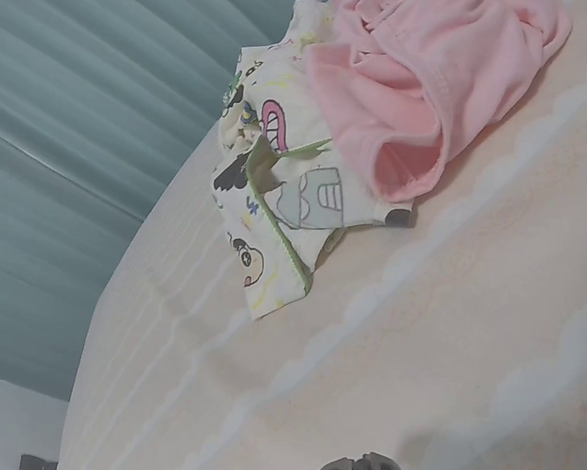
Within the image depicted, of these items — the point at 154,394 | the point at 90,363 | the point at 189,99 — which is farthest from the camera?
the point at 189,99

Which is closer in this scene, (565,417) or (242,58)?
(565,417)

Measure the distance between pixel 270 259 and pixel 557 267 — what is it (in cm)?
15.9

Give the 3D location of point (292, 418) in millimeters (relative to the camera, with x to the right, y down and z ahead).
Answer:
(-3, 87, 138)

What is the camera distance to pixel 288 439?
132 mm

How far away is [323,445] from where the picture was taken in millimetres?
116

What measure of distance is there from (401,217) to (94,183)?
1.60 m

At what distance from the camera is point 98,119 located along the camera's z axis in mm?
1285

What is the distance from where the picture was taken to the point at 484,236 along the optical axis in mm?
115

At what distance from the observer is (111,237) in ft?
5.04

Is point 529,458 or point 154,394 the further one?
point 154,394

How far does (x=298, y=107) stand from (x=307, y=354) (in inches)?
5.44

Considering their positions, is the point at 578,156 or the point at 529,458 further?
the point at 578,156

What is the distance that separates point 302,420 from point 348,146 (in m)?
0.13

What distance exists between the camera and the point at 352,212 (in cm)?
15.9

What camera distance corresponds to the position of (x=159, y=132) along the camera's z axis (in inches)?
54.25

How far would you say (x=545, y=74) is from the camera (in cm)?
13.5

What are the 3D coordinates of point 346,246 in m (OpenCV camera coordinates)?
(0.030, 0.006, 0.178)

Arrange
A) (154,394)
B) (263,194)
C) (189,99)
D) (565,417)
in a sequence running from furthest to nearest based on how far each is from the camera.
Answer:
(189,99) > (154,394) > (263,194) > (565,417)

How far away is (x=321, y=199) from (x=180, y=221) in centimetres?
47.0

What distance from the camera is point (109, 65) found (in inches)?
47.15

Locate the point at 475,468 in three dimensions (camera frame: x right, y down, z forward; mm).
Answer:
(54, 70, 70)

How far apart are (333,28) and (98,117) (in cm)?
142.2
